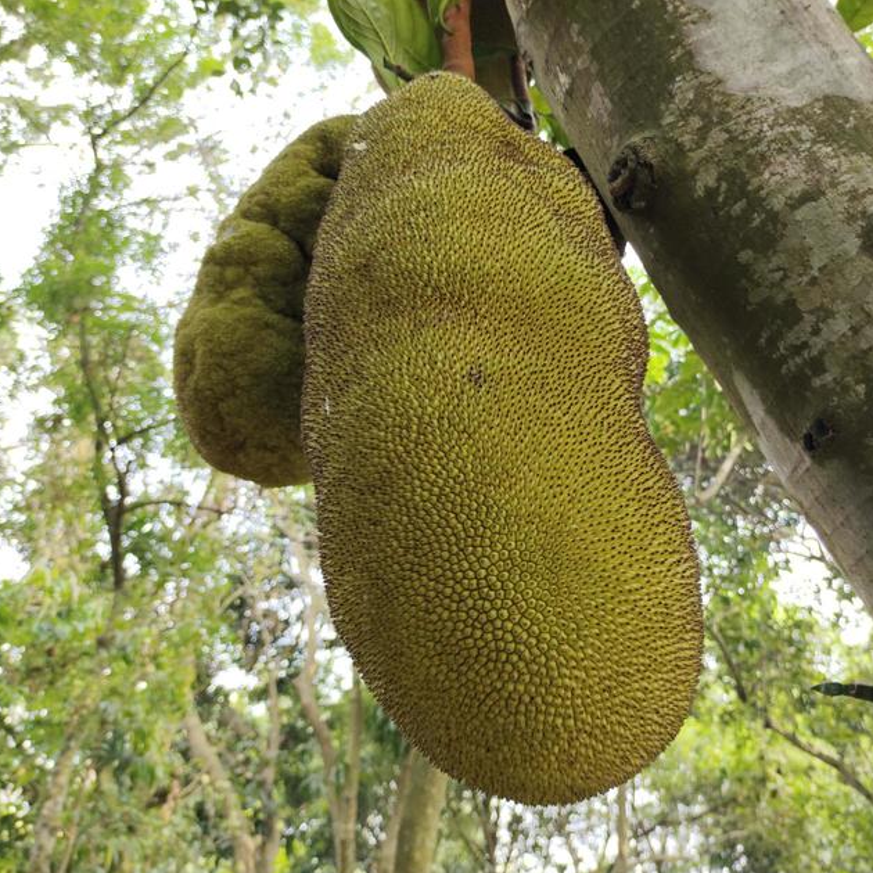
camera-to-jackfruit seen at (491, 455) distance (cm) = 73
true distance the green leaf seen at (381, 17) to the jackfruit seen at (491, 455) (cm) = 48
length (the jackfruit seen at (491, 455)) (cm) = 40
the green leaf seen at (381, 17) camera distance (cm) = 108
